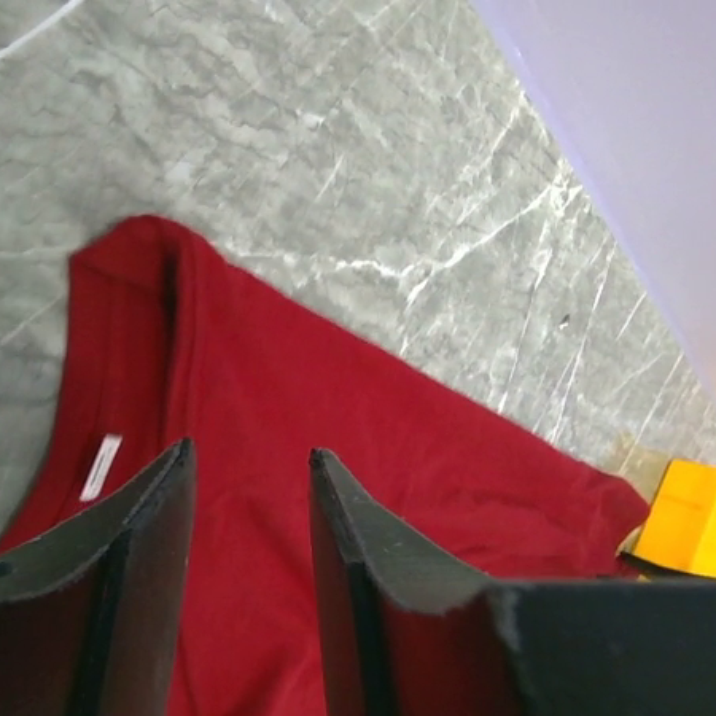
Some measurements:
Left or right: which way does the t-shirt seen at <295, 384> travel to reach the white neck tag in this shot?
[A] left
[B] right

A

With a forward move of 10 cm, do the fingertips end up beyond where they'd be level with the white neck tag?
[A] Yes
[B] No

A

